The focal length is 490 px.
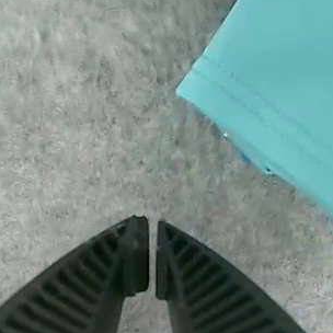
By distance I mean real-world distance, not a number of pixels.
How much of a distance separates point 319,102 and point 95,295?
115 millimetres

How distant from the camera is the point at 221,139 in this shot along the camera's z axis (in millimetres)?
247

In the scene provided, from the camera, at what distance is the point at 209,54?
0.182 metres

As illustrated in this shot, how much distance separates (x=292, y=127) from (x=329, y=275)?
4.71 inches

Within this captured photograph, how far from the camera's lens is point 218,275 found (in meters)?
0.109

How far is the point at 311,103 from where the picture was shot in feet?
0.588

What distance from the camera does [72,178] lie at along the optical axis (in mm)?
251

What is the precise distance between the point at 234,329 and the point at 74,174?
171 millimetres

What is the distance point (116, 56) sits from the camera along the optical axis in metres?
0.236

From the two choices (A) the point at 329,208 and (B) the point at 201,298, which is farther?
(A) the point at 329,208

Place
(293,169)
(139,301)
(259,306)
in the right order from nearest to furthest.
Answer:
(259,306), (293,169), (139,301)

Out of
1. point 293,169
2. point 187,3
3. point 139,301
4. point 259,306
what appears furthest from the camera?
point 139,301

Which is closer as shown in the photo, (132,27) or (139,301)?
(132,27)

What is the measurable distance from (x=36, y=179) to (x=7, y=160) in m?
0.017

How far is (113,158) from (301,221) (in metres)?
0.104

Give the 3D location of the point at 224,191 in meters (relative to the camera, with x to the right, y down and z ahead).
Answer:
(0.030, 0.013, 0.254)

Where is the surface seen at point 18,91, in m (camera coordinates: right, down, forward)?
(-0.072, -0.036, 0.241)

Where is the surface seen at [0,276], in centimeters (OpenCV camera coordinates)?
(-8.7, 5.8, 26.5)

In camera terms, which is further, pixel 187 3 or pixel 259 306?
pixel 187 3

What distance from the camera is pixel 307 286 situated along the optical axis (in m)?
0.268

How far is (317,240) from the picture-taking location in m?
0.261

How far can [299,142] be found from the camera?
7.18 inches
